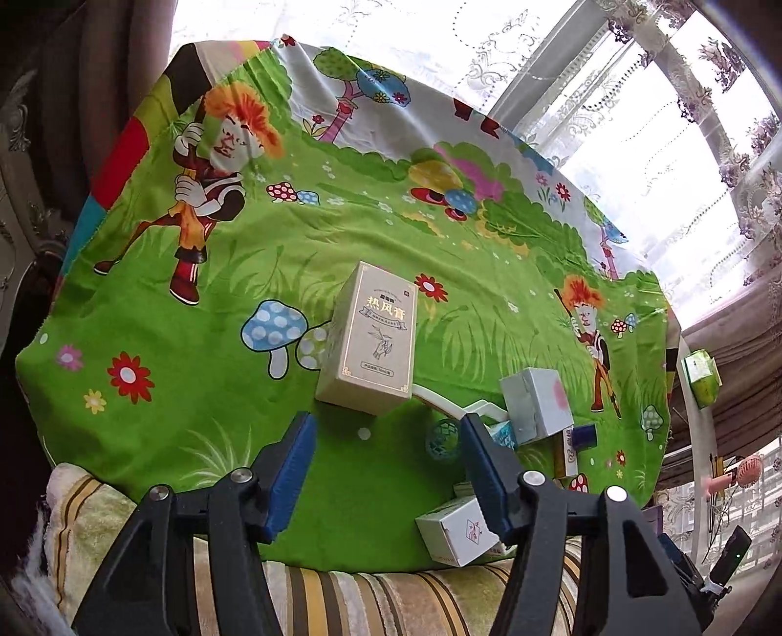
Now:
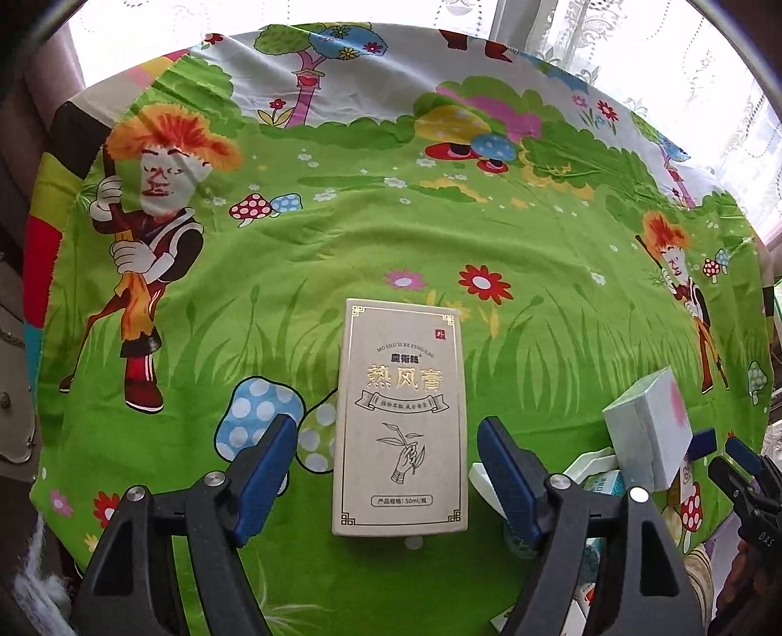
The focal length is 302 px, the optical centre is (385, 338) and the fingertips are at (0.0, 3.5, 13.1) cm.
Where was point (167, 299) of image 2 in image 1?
[219, 230]
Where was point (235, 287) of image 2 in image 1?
[265, 241]
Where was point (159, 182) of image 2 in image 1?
[228, 145]
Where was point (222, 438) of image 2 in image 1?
[247, 331]
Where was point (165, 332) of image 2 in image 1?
[211, 253]
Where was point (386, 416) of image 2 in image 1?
[374, 322]
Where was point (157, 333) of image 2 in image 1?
[205, 251]
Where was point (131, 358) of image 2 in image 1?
[182, 260]
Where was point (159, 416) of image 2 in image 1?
[193, 307]
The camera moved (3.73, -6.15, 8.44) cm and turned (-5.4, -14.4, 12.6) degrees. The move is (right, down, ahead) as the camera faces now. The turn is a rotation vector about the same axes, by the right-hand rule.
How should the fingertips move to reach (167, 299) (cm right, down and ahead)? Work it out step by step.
In image 1: (219, 230)
Lens distortion: too large to triangulate
Depth by eye ≈ 15.8 cm
Right of the camera ≈ -14.2 cm
Down from the camera ≈ -2.5 cm
Offset = (right, down, depth) − fingertips = (-14.2, -2.5, 15.8) − (0.0, 3.5, 13.1) = (-14.2, -6.0, 2.7) cm
Would the fingertips close on that exact spot? no
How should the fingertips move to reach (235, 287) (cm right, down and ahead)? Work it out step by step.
In image 1: (265, 241)
Lens distortion: noticeable, but triangulation still works here
Without the rotation = (265, 241) rotated by (5.4, 14.4, -12.6) degrees = (324, 237)
Shift in x = 324 − 235 = 89 px
Pixels from centre = 324 − 385 = -61 px
Depth = (focal length × move right − pixels from centre × move ahead) ÷ shift = (302 × 3.73 − (-61) × 8.44) ÷ 89 = (1126.46 − (-514.84)) ÷ 89 = 1641.3 ÷ 89 = 18.4 cm
Right of the camera ≈ -10.2 cm
Down from the camera ≈ -3.4 cm
Offset = (right, down, depth) − fingertips = (-10.2, -3.4, 18.4) − (0.0, 3.5, 13.1) = (-10.2, -6.9, 5.3) cm
Would the fingertips close on that exact spot? no
